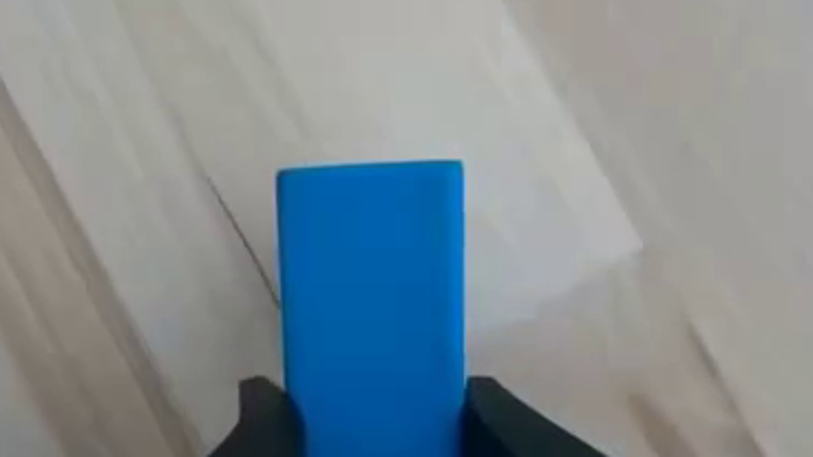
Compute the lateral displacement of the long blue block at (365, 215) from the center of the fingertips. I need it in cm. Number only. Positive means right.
-0.5

